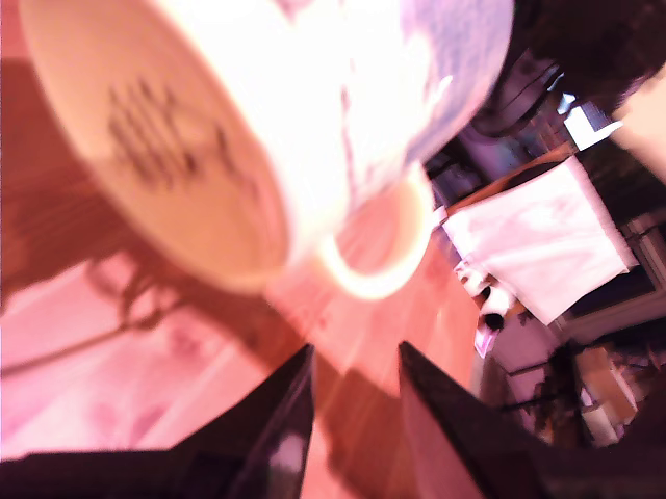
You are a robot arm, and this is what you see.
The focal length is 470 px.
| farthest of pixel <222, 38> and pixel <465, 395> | Pixel <465, 395> |
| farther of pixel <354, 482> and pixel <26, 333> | Pixel <354, 482> |
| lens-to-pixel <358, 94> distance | 8.0 centimetres |
